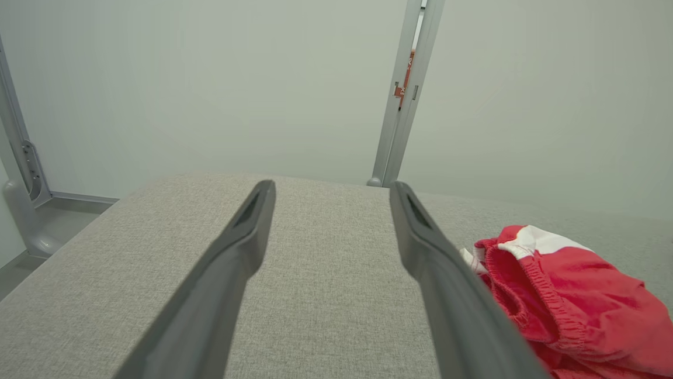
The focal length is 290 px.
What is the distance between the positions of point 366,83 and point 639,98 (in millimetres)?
691

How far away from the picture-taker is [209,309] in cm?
6.2

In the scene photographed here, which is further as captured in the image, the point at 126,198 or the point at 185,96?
the point at 185,96

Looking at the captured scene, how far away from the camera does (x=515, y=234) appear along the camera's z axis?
280 mm

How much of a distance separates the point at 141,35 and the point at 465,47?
0.757 metres

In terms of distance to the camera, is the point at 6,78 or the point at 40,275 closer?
the point at 40,275

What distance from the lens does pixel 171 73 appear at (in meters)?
0.666

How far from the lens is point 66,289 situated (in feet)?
0.818

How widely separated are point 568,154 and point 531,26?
363 mm

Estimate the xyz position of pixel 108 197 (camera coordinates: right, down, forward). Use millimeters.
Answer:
(-697, 27, 827)

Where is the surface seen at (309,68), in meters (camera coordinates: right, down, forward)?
(-0.064, -0.291, 0.668)

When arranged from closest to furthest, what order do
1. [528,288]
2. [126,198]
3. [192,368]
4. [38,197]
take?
[192,368] → [528,288] → [126,198] → [38,197]

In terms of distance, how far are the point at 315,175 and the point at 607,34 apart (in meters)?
0.770

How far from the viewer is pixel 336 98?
0.704 m

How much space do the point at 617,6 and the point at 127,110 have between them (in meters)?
1.198

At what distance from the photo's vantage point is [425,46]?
64.9cm

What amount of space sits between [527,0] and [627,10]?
23.8 centimetres

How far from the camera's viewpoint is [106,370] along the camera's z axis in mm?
197

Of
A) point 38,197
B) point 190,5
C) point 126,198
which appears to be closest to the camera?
point 126,198

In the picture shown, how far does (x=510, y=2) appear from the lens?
0.605 m

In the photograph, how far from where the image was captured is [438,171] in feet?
2.632

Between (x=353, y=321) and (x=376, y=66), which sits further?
(x=376, y=66)

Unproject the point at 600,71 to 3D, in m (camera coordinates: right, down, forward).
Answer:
(0.635, -0.283, 0.674)
